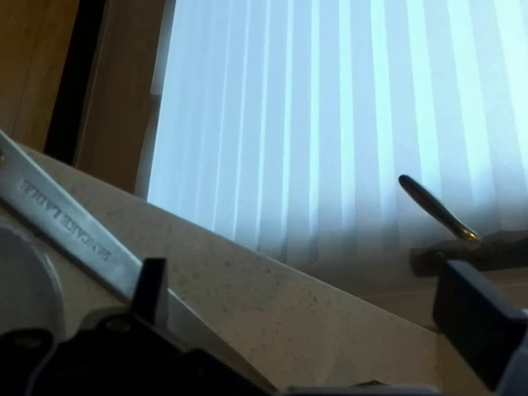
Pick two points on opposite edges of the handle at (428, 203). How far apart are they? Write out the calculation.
Real size ≈ 11.6 cm
Edges: (398, 177), (481, 249)
Size in pixels = √((481 − 398)² + (249 − 177)²) = 110 px
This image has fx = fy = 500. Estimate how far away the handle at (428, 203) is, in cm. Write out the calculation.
Depth = focal length × real size ÷ size in pixels = 500 × 11.6 ÷ 110 = 52.7 cm
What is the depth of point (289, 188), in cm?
73.1
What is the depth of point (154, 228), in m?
0.226
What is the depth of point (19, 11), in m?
1.232
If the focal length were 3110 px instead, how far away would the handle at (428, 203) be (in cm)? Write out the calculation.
Depth = focal length × real size ÷ size in pixels = 3110 × 11.6 ÷ 110 = 328.0 cm
